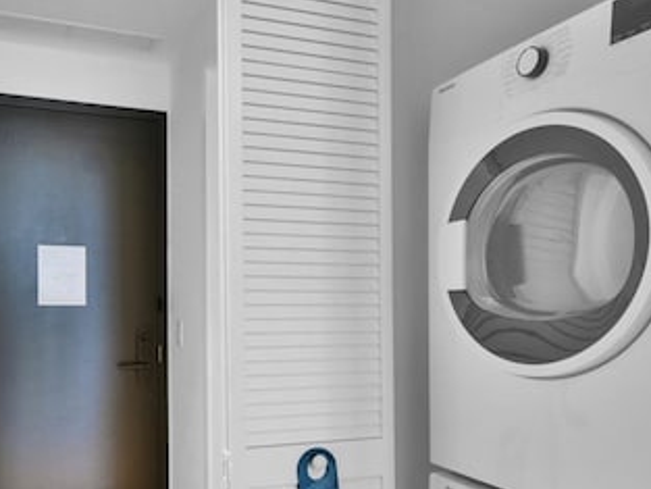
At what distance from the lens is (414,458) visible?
1.56m

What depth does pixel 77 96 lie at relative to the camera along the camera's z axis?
285cm

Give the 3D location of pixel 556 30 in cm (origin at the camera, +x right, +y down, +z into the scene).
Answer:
(39, -36, 115)

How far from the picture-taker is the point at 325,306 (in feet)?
4.55

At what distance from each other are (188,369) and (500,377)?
178 cm

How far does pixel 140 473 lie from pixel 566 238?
97.1 inches

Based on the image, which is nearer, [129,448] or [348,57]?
[348,57]

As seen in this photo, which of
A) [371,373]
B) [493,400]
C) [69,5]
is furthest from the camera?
[69,5]

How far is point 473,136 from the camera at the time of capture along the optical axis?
51.1 inches

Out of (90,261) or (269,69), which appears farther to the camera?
(90,261)

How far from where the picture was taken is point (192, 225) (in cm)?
266

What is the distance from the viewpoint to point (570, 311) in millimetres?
1101

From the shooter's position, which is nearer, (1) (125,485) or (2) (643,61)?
(2) (643,61)

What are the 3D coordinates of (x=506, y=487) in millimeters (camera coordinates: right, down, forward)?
(332, 462, 1173)

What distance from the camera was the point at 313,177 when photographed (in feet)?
4.55

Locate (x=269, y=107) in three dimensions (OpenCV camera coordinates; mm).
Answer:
(-131, -297, 1343)

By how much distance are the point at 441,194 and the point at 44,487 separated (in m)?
2.39

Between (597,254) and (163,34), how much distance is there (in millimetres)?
2238

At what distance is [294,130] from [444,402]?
680 mm

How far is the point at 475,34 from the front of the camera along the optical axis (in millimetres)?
1575

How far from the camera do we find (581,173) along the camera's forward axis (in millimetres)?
1110

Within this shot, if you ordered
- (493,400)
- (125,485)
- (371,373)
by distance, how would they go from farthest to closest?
1. (125,485)
2. (371,373)
3. (493,400)

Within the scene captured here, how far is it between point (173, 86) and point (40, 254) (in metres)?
1.06
